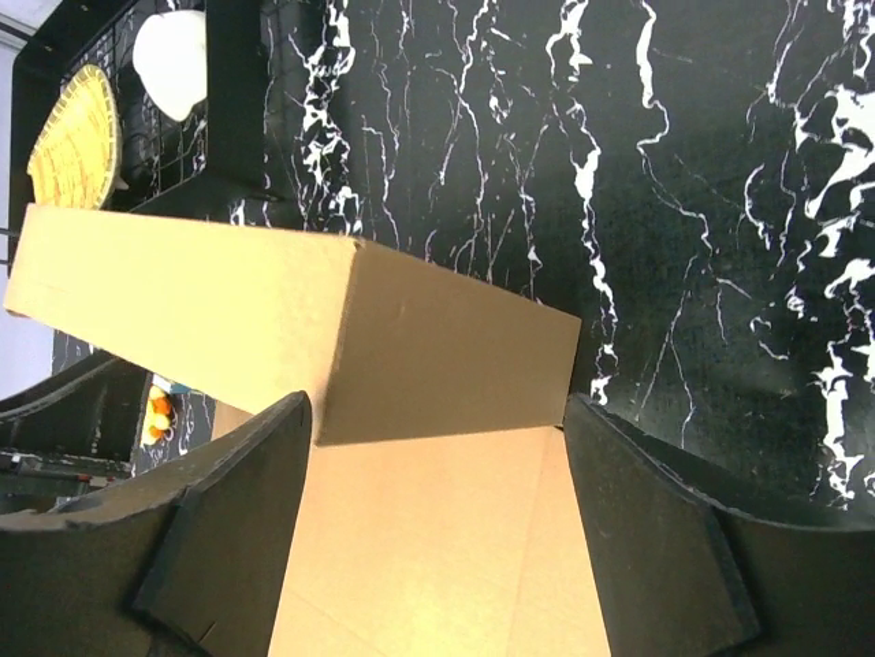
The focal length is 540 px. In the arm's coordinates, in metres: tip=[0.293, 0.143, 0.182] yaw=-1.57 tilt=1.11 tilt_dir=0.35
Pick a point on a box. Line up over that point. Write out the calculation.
Box: at (405, 348)
Where the gripper would land: (619, 402)
Error right in the picture ≈ -0.022 m
Error up in the picture ≈ 0.018 m
Picture right, in the arm's axes = (cos(yaw), sin(yaw)) = (cos(-1.57), sin(-1.57)) = (0.001, -1.000)
Picture up, in the arm's axes = (-sin(yaw), cos(yaw)) = (1.000, 0.001)
Move = error right × picture right + error up × picture up = -0.022 × (0.001, -1.000) + 0.018 × (1.000, 0.001) = (0.018, 0.022) m
New position = tip + move = (0.293, 0.143) + (0.018, 0.022) = (0.311, 0.165) m
Length of the move = √(0.018² + 0.022²) = 0.028 m
Lined up to begin with (within 0.02 m)? 0.028 ≥ 0.02, so no
